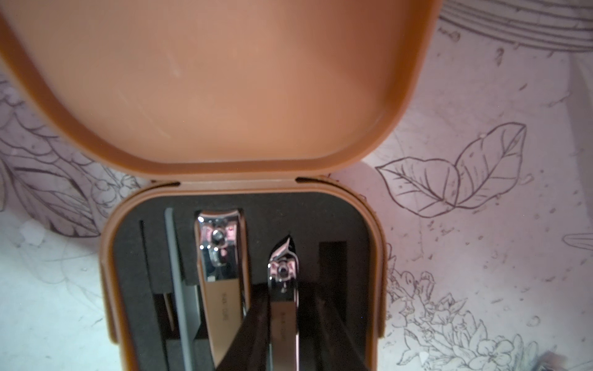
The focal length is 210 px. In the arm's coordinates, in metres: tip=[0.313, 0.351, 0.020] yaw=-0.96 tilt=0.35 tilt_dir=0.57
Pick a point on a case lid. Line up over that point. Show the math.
Case lid: pixel (225, 79)
Going straight down, the gripper lands at: (293, 299)
Offset right in the image ≈ -0.021 m
Offset up in the image ≈ 0.081 m
Image right, in the arm's axes = (cos(yaw), sin(yaw)) = (cos(-0.96), sin(-0.96)) = (0.574, -0.819)
Image up, in the arm's axes = (-sin(yaw), cos(yaw)) = (0.819, 0.574)
Move = offset right × image right + offset up × image up = -0.021 × (0.574, -0.819) + 0.081 × (0.819, 0.574) = (0.054, 0.064) m
Goal = tip + move = (0.313, 0.351) + (0.054, 0.064) = (0.367, 0.415) m
Length of the move = √(0.054² + 0.064²) = 0.084 m
Already lined up (within 0.02 m)? 0.084 ≥ 0.02, so no
